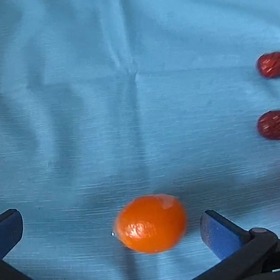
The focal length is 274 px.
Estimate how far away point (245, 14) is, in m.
0.215
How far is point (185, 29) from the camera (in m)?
0.211
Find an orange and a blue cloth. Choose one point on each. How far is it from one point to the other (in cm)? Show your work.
Orange: at (151, 223), depth ≈ 13.9 cm
Blue cloth: at (48, 103), depth ≈ 19.4 cm
Gap in the image plane ≈ 9.9 cm
Depth gap = 19.4 - 13.9 = 5.5 cm
Distance = sqrt(gap in the image plane^2 + depth gap^2) = sqrt(9.9^2 + 5.5^2) = 11.3 cm
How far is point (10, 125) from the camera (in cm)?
18.9
